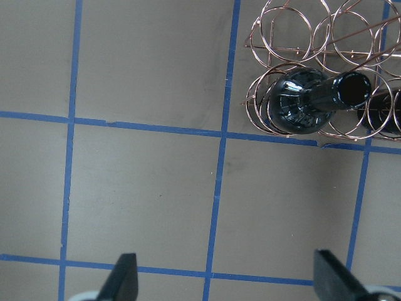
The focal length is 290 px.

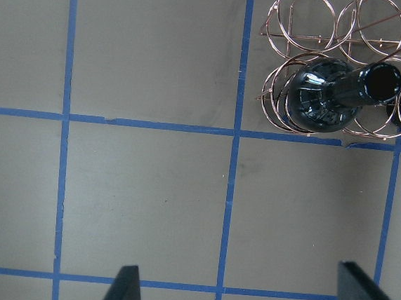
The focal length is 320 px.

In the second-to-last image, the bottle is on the right.
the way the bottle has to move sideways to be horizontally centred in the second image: left.
